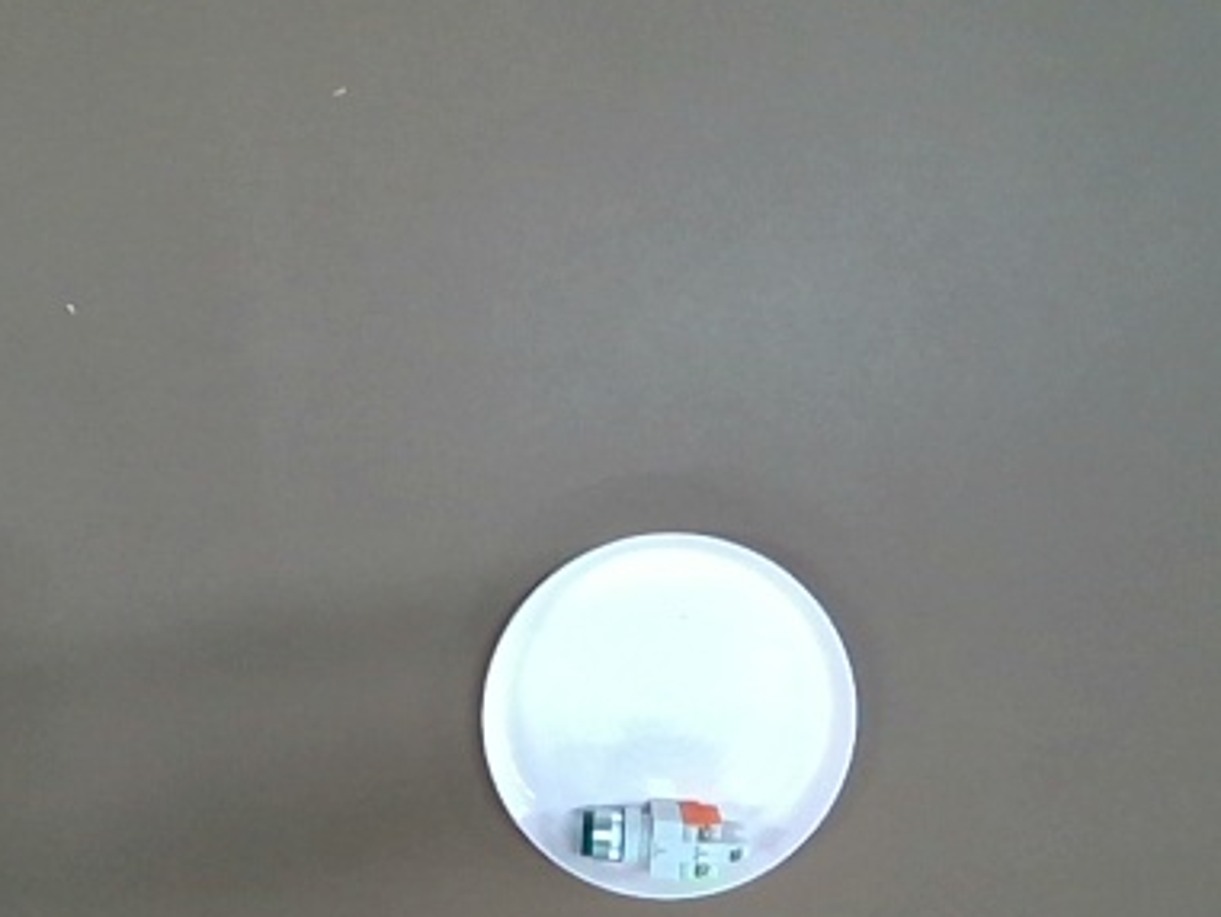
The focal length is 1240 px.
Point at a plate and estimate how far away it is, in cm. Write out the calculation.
Position in the image: (674, 665)
Endpoints: (537, 848), (800, 585)
Apparent size = √((800 - 537)² + (848 - 585)²) = 372 px
True size ≈ 18.6 cm
Distance = focal length × true size / apparent size = 1240 × 18.6 / 372 = 62.0 cm
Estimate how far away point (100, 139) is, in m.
0.594
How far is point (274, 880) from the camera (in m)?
0.647
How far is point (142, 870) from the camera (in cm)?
64.8
